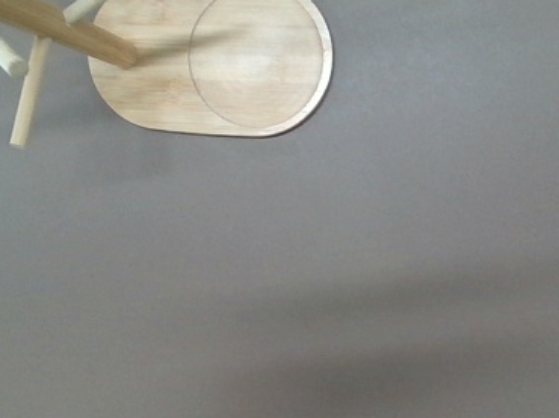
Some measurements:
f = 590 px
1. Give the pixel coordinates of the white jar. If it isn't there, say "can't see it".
can't see it
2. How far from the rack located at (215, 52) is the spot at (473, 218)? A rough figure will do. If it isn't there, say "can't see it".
0.27 m
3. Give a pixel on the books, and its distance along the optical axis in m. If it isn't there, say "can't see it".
can't see it
